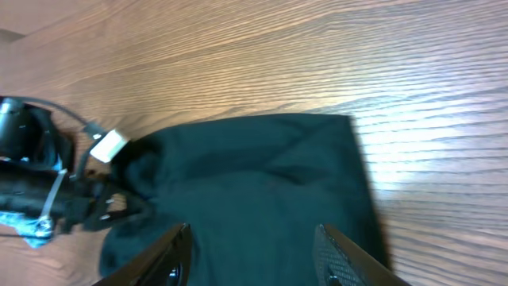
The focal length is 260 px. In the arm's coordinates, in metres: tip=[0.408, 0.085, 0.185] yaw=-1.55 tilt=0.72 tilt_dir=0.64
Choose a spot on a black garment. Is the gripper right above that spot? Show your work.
Black garment: pixel (256, 177)
Going straight down, the gripper lands at: (337, 199)
Offset right in the picture ≈ -0.095 m
Offset up in the picture ≈ 0.022 m
Picture right, in the arm's axes = (cos(yaw), sin(yaw)) = (cos(-1.55), sin(-1.55)) = (0.021, -1.000)
Picture up, in the arm's axes = (-sin(yaw), cos(yaw)) = (1.000, 0.021)
Move = offset right * picture right + offset up * picture up = -0.095 * (0.021, -1.000) + 0.022 * (1.000, 0.021) = (0.020, 0.095) m
Goal = tip + move = (0.408, 0.085) + (0.020, 0.095) = (0.428, 0.180) m
Length of the move = sqrt(0.020^2 + 0.095^2) = 0.097 m
Lined up (within 0.02 m)? 0.097 >= 0.02, so no
